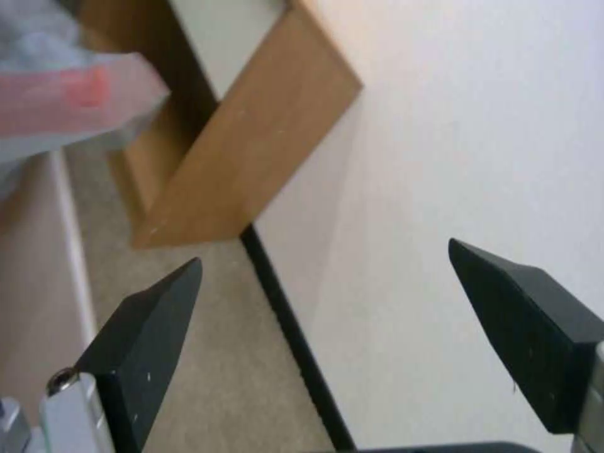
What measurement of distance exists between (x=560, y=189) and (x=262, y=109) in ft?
1.75

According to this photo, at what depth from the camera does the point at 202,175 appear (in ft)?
1.77

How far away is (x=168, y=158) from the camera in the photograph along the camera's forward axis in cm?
65.2

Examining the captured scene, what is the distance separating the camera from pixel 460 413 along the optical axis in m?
0.62

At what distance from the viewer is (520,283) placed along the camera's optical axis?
3.42 inches

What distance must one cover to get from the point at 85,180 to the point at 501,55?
796 millimetres

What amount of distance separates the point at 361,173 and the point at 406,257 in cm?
17.1

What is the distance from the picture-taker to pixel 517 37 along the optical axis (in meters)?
0.56

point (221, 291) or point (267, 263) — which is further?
point (267, 263)

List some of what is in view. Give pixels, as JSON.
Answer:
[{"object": "bag", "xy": [75, 100]}]

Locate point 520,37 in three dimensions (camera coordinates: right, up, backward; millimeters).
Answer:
(401, 264, -560)

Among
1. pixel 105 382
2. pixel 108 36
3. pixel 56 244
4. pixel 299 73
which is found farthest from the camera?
pixel 108 36

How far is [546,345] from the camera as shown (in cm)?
7.7

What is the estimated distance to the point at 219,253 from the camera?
0.76 m

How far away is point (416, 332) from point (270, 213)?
0.41 meters

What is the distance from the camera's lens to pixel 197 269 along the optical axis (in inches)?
4.78

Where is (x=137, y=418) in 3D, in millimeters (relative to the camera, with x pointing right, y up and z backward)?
(-42, -36, -77)

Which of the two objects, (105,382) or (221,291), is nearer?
(105,382)
